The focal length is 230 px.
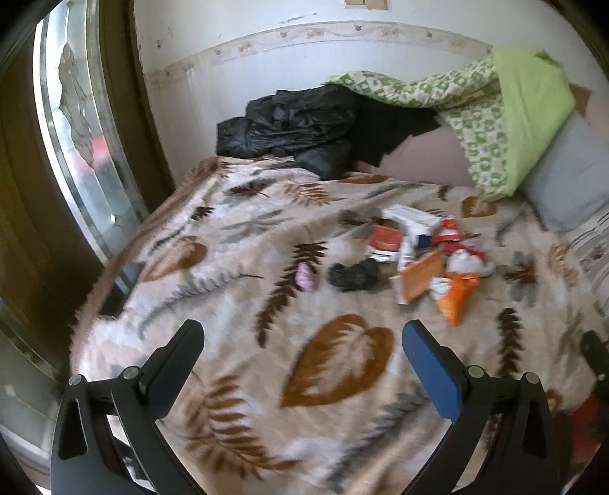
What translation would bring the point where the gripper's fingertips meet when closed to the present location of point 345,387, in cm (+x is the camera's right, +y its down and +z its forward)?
(4.9, 11.9, 10.6)

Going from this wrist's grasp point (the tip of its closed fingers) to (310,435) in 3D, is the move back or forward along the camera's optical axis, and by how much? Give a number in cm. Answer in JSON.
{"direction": "forward", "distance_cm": 6.7}

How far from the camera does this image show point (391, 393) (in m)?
0.22

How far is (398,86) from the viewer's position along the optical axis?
21.91 inches

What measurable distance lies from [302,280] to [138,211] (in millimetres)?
924

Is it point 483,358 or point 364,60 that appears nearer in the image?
point 483,358

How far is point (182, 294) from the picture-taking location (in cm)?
36.2

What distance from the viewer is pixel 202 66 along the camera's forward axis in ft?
2.34

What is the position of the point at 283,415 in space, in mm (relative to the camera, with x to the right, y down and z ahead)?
(-23, 181, 216)

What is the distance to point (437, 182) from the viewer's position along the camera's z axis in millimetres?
623

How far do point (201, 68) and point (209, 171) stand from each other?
0.53 meters

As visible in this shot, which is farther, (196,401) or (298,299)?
(298,299)

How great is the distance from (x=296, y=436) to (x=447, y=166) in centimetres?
76.1

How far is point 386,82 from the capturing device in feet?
1.83

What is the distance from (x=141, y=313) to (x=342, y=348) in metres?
0.34

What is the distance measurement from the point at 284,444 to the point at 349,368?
0.395ft

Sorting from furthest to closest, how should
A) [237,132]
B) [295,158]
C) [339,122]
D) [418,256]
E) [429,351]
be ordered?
[237,132]
[295,158]
[339,122]
[418,256]
[429,351]

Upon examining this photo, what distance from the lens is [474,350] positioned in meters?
0.23

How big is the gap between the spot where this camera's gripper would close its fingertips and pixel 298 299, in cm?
21.5

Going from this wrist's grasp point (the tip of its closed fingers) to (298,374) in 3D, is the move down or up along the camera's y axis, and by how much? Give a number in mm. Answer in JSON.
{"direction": "down", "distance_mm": 109}

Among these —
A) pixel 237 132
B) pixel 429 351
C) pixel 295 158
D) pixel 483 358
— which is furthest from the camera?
pixel 237 132

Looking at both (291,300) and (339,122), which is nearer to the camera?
(291,300)

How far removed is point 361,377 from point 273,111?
72.3 centimetres

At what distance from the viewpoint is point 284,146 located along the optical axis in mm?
635

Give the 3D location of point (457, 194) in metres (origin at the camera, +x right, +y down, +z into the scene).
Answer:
(0.445, -0.172, 0.556)

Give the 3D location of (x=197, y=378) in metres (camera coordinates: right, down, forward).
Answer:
(-0.137, 0.161, 0.249)

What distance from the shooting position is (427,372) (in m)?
0.08
